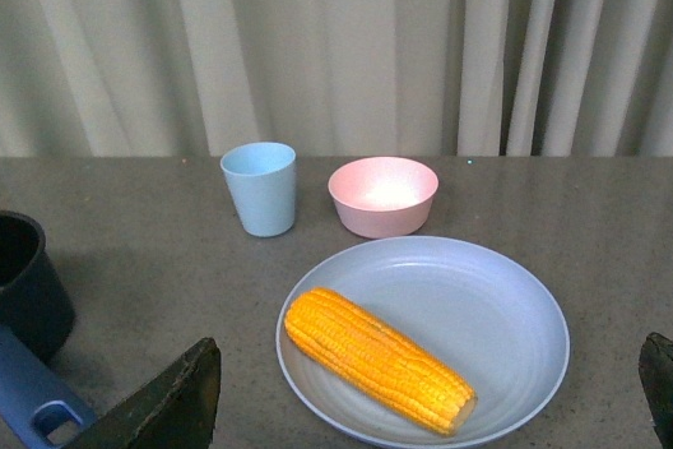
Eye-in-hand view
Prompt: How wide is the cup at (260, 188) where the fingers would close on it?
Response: 6.8 cm.

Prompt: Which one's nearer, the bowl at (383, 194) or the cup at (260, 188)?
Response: The cup.

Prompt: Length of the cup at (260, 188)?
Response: 10.3 cm.

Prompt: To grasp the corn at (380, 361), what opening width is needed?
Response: 4.9 cm.

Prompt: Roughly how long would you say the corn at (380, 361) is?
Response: 15.5 cm.

